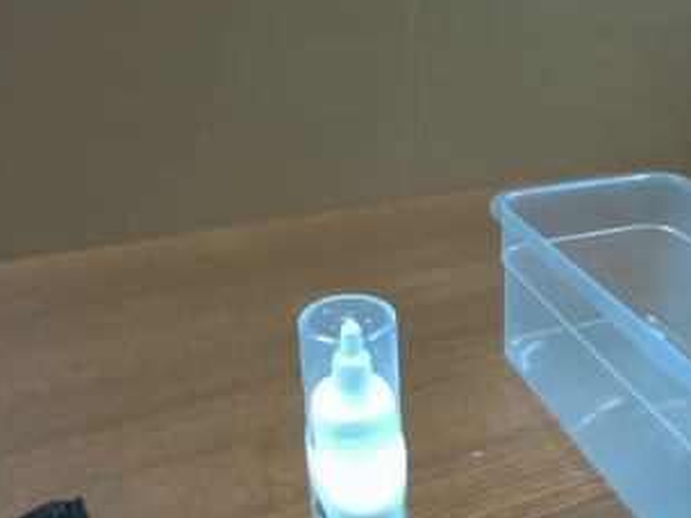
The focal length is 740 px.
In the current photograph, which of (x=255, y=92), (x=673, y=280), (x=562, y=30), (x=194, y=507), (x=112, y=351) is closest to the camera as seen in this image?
(x=194, y=507)

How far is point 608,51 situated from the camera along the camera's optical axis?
66.0cm

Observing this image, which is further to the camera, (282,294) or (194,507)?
(282,294)

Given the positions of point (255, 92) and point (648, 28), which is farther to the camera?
point (648, 28)

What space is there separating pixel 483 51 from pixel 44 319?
1.307ft

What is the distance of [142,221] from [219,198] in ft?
0.20

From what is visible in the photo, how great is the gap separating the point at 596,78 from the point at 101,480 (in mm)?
537

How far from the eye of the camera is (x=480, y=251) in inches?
22.50

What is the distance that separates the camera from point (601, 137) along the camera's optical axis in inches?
27.56

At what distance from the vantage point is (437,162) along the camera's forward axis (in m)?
0.66

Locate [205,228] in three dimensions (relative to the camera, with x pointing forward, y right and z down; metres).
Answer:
(0.626, -0.111, -0.025)

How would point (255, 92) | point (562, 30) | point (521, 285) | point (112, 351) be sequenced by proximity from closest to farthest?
point (521, 285) < point (112, 351) < point (255, 92) < point (562, 30)

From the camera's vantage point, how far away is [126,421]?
0.41 meters

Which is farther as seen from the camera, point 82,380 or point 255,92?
point 255,92

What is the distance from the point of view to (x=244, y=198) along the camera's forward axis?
62.5 centimetres

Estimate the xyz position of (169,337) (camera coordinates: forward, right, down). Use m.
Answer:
(0.485, -0.109, 0.050)

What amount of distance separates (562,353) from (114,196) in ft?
1.25

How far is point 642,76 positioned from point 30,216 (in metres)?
0.54

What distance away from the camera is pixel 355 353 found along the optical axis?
0.22 metres

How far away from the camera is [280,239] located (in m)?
0.61

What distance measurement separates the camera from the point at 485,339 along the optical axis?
46.0cm

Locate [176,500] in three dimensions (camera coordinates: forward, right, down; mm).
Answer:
(354, -77, 113)

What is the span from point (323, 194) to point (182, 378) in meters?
0.25
